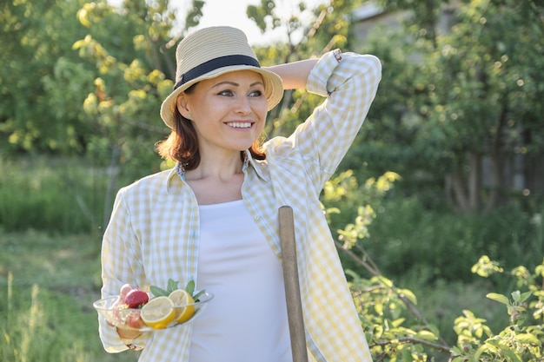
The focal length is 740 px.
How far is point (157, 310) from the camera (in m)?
1.67
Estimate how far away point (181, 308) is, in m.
1.69
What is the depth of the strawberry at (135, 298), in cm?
172.5
